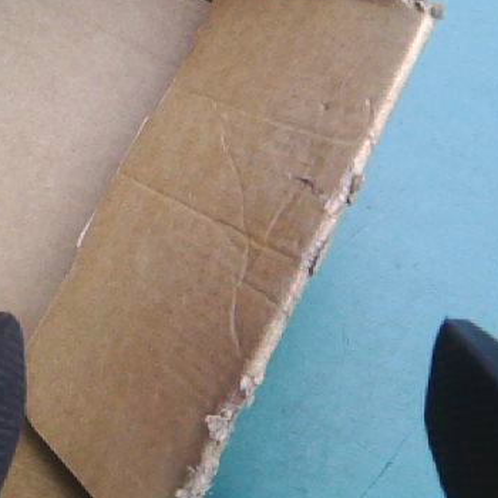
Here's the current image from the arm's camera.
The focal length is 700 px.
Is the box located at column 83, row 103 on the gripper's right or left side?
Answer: Left.
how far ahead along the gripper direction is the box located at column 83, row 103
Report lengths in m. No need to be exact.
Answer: 0.20m.
